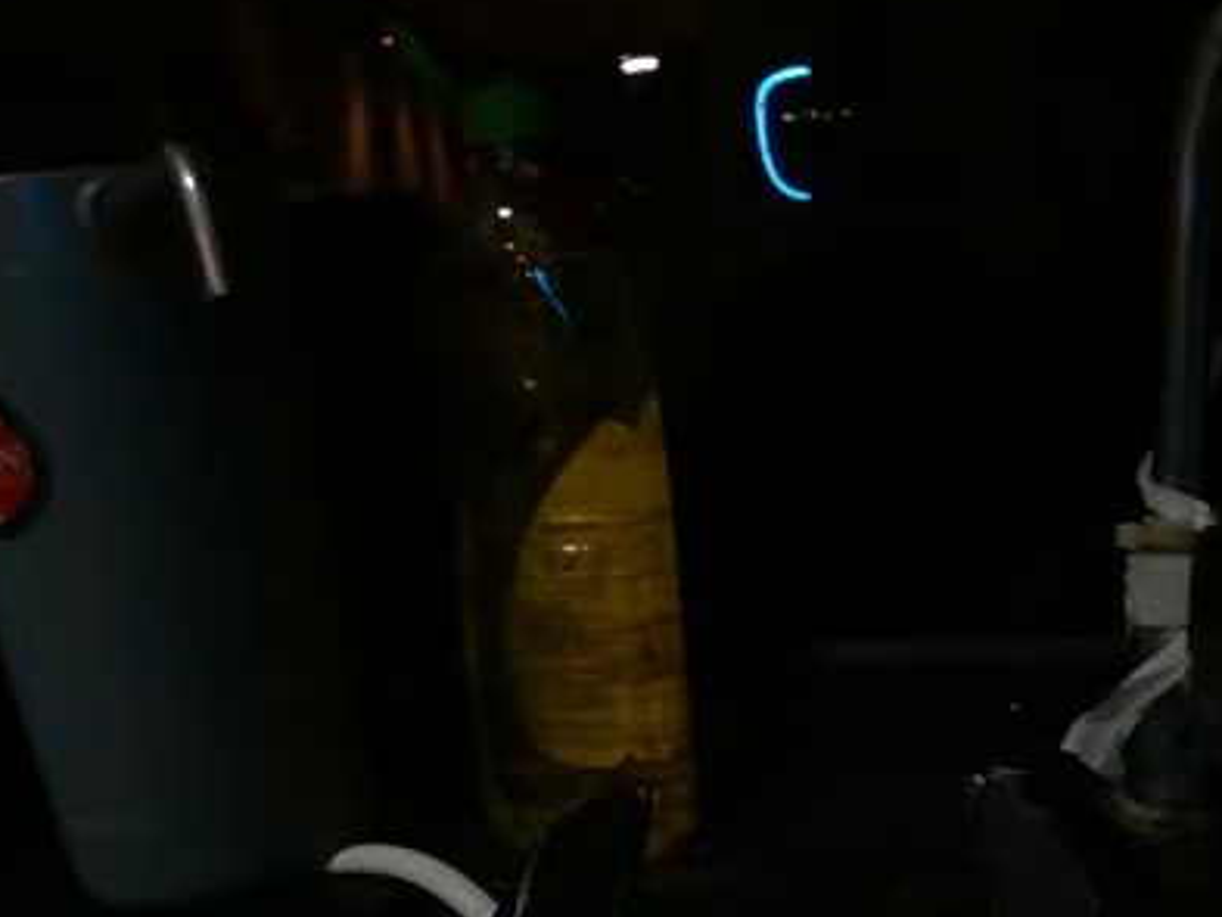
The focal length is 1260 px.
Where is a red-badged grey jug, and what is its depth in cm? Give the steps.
Position in the image: (122, 449)
Edges: (32, 175), (268, 877)
Span in pixels = √((268 − 32)² + (877 − 175)²) = 741 px
Real span ≈ 23.9 cm
Distance from the camera = focal length × real span ÷ span in pixels = 1260 × 23.9 ÷ 741 = 40.6 cm
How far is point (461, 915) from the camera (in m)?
0.443
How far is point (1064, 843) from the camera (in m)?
0.089
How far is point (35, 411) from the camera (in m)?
0.390
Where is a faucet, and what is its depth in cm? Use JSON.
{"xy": [1170, 760], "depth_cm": 41.5}
